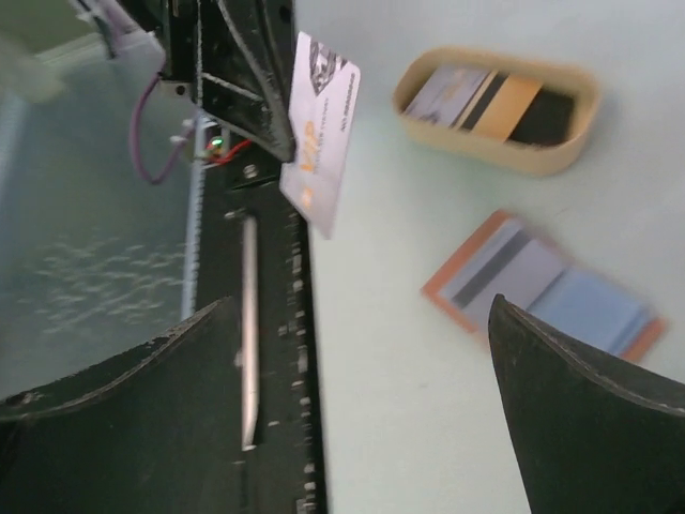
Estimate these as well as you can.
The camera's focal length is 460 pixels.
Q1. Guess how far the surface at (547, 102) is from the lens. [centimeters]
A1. 43

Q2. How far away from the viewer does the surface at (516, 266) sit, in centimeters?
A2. 38

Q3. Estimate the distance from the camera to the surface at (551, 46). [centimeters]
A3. 48

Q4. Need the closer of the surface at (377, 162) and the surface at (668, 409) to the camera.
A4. surface at (668, 409)

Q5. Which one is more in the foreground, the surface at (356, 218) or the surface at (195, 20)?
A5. surface at (195, 20)

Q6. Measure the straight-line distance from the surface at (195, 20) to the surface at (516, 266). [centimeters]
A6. 29

